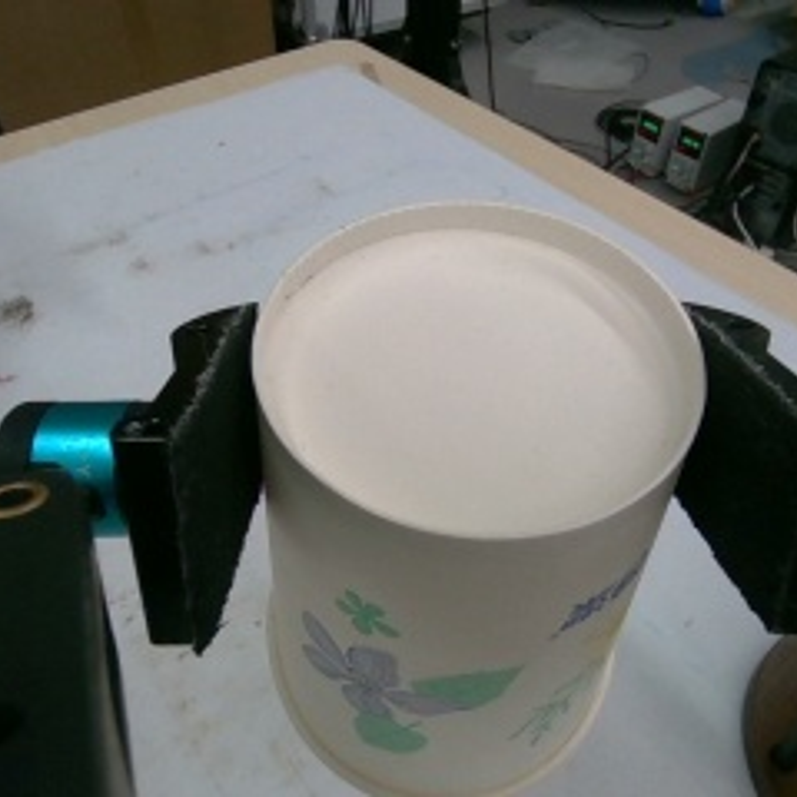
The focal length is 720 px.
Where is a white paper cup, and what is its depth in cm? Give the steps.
Position in the image: (479, 360)
Endpoints: (267, 499), (665, 499)
Size in the image = 665 - 267 = 398 px
Real size ≈ 4.9 cm
Distance = focal length × real size / size in the image = 720 × 4.9 / 398 = 8.9 cm
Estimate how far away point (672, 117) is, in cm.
169.4
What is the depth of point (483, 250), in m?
0.10
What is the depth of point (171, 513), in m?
0.08
